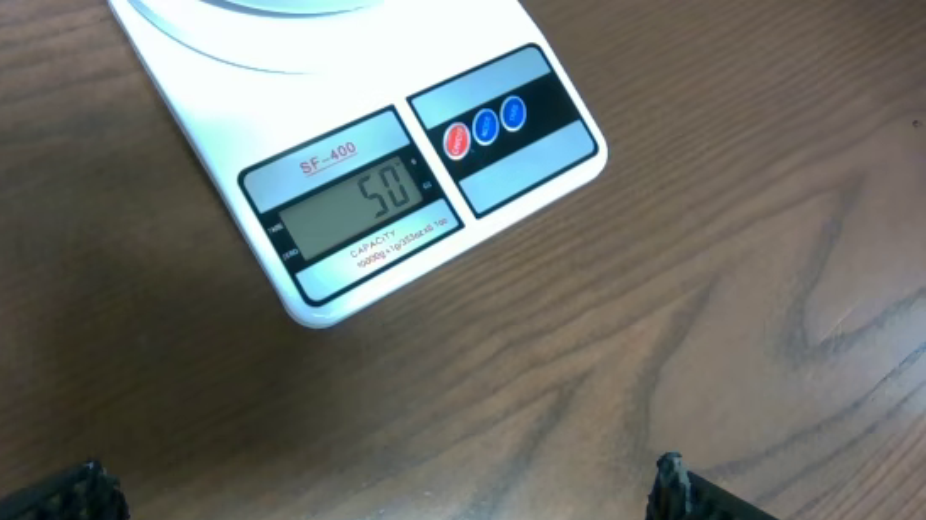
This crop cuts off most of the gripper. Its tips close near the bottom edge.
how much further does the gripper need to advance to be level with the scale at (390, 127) approx. 14.8 cm
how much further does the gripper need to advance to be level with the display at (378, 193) approx. 13.1 cm
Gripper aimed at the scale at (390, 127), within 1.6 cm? no
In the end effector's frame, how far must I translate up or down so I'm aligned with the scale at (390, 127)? up by 4.1 cm
